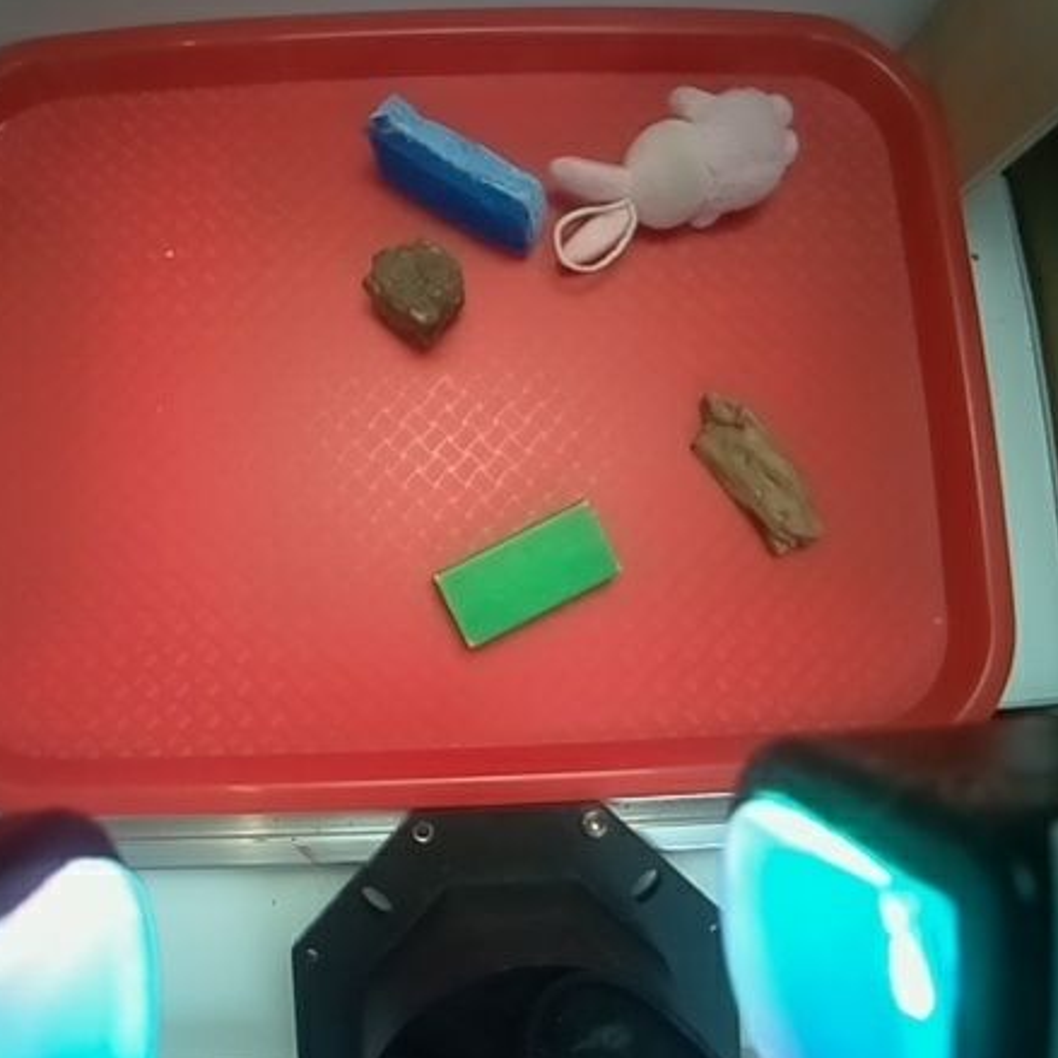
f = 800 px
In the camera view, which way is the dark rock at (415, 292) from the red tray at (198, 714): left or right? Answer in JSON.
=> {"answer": "right"}
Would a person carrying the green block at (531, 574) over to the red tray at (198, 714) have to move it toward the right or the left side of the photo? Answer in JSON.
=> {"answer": "left"}
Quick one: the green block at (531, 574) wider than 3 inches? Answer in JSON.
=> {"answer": false}
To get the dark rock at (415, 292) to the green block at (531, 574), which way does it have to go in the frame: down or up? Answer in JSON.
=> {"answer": "down"}
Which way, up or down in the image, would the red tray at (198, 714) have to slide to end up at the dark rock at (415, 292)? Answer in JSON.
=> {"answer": "up"}
